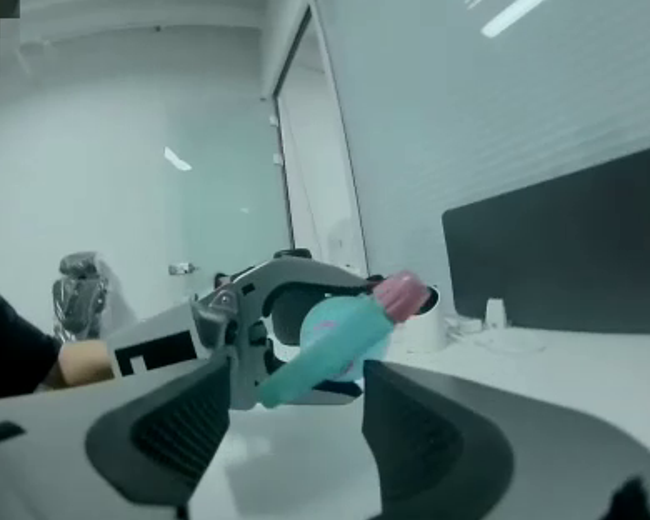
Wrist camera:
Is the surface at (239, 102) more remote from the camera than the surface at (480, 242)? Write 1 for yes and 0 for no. 1
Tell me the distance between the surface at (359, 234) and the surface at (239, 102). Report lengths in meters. 1.73 meters
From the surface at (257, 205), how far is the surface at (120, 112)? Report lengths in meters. 1.40 meters
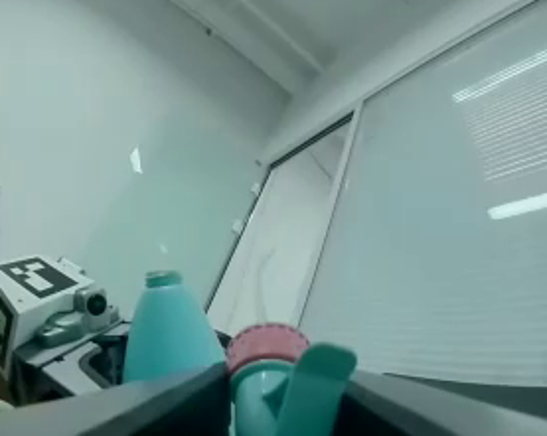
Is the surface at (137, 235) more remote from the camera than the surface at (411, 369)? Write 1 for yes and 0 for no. 1
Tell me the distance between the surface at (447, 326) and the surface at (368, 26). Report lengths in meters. 2.60 meters
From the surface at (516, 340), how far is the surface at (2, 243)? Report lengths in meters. 2.20 meters
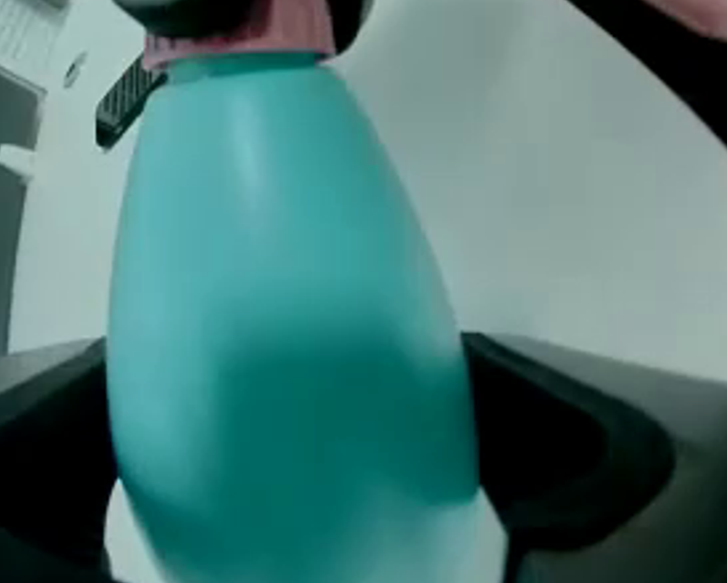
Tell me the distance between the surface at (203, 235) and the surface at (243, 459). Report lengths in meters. 0.04 meters
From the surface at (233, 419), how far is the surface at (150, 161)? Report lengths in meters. 0.05 meters
